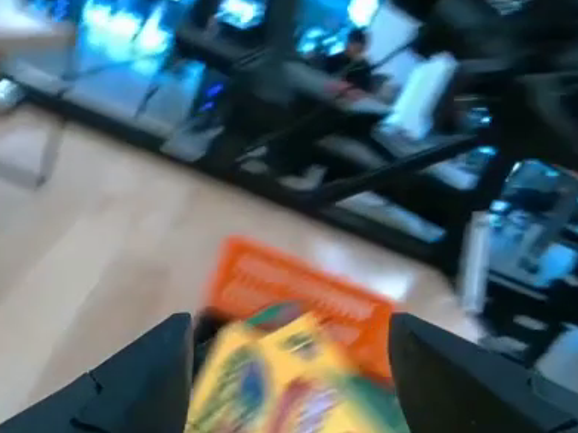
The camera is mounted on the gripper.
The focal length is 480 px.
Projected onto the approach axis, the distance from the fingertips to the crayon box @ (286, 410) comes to 4 in.
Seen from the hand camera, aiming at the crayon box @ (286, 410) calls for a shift down.
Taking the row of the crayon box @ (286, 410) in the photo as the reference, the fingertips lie above it.
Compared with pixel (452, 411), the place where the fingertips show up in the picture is higher.
